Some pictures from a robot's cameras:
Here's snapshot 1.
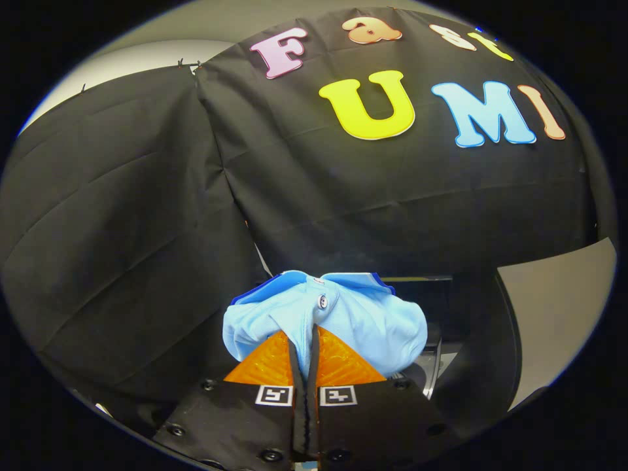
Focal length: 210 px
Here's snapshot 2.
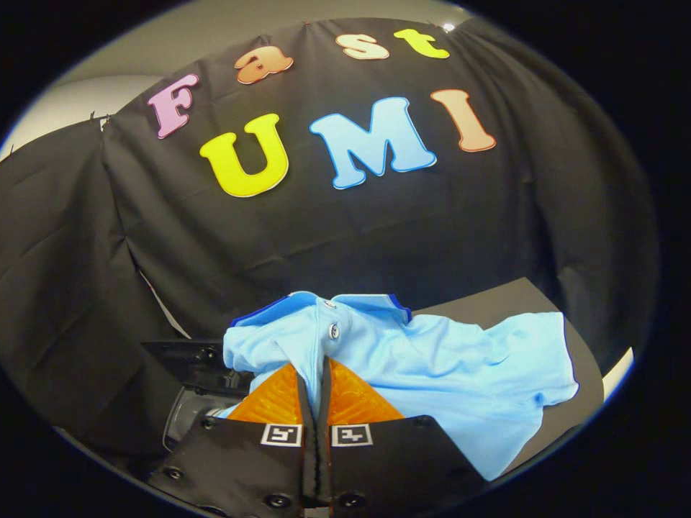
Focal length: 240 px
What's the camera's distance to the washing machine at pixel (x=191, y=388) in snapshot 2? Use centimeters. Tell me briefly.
About 42.0 centimeters.
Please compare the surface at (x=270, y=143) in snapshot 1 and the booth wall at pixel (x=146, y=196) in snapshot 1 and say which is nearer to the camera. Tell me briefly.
Pretty sure it's the booth wall at pixel (x=146, y=196) in snapshot 1.
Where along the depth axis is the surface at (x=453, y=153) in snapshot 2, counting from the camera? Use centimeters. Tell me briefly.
It's 66.3 centimeters away.
